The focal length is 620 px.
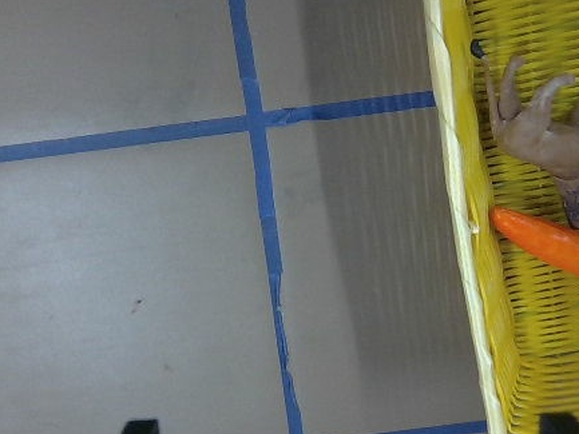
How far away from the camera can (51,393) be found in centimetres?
43.1

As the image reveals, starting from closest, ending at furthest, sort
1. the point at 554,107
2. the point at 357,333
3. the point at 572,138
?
the point at 572,138 < the point at 554,107 < the point at 357,333

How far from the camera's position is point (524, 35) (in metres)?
0.357

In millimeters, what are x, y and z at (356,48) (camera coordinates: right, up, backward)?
(39, 100, -365)

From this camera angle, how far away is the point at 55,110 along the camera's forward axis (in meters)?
0.374

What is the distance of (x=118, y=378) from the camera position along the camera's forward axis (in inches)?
16.85

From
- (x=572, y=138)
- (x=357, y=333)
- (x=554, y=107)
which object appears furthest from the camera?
(x=357, y=333)

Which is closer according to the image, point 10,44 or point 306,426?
point 10,44

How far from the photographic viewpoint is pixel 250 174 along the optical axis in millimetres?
386

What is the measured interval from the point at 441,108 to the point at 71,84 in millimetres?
216

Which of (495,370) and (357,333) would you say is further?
(357,333)

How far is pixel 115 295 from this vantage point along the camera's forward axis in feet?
1.344

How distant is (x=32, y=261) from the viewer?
1.319ft

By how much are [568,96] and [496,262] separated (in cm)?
10.8

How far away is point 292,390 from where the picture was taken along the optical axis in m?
0.432

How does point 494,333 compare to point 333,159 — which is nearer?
point 494,333

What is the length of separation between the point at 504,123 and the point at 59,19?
0.263 metres

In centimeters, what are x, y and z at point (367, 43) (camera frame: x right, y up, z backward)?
(4.6, 10.3, -36.4)

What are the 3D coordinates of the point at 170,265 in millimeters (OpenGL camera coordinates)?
(-77, -31, -404)

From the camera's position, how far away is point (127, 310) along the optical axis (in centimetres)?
41.3

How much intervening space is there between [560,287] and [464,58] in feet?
0.549

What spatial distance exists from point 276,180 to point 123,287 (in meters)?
0.123

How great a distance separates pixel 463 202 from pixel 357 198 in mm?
84
